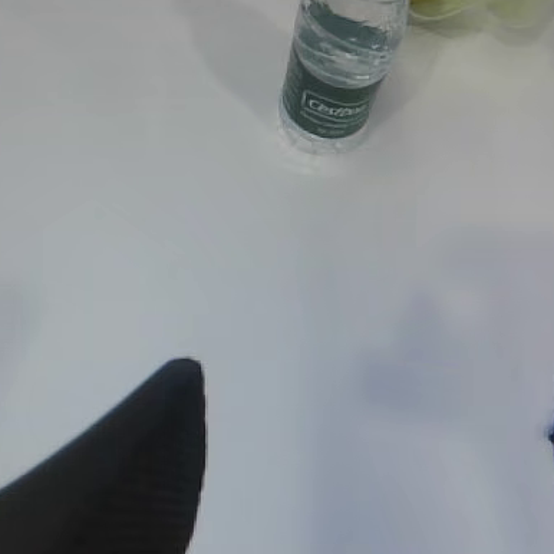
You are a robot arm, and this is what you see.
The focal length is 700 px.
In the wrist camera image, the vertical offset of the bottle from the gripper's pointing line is 39 millimeters up.
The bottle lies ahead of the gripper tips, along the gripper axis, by 270 millimeters.
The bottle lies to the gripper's left.
